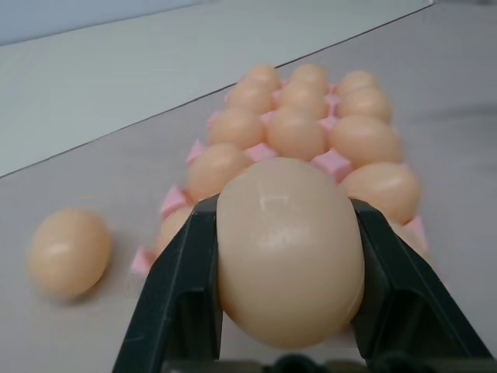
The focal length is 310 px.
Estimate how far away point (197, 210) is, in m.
0.080
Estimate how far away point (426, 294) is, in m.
0.061
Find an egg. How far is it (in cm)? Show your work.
Pixel: (290, 272)
Edges: (219, 255), (362, 251)
Span in the image = √((362 - 219)² + (255 - 251)²) = 143 px
Real span ≈ 3.2 cm
Distance = focal length × real span / span in the image = 310 × 3.2 / 143 = 6.9 cm
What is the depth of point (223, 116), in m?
0.198
